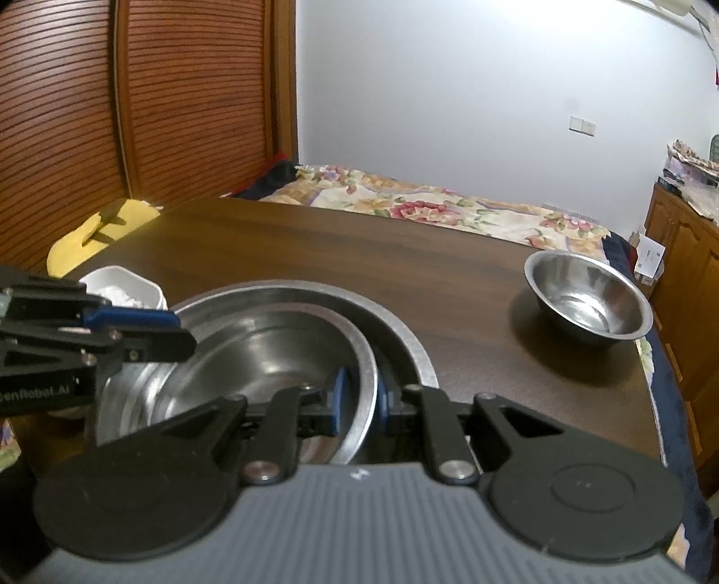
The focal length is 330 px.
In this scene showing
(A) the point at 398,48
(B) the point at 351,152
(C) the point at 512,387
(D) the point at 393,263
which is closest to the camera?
(C) the point at 512,387

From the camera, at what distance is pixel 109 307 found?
143 millimetres

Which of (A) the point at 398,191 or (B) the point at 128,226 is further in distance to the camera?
(A) the point at 398,191

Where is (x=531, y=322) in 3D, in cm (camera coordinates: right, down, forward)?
(15.5, 2.5, 27.4)

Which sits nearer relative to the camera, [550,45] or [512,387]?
[512,387]

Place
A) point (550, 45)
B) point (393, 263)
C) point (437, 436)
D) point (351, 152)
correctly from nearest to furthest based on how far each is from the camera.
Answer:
point (437, 436) → point (393, 263) → point (550, 45) → point (351, 152)

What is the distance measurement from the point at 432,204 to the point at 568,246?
0.569 metres

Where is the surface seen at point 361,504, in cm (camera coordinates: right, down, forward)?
(0.0, 3.5, 4.7)

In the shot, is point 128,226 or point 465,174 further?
point 465,174

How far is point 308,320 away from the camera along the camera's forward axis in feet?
0.553

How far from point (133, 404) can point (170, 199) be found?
3.511ft

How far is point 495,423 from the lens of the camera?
2.85 inches

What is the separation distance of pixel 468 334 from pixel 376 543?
9.43 inches

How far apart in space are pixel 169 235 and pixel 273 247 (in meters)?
0.187

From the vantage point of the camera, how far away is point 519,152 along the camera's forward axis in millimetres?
1806

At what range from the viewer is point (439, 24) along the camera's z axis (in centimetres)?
153.0

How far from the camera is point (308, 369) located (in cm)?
17.7

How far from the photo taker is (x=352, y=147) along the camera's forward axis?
224.7 centimetres

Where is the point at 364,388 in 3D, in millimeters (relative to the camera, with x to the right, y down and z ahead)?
(1, 37, 126)

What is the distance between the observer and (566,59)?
52.45 inches

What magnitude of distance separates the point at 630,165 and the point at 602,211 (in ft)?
1.269

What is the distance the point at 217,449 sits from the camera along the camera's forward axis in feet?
0.203

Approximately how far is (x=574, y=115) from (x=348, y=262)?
205.1cm
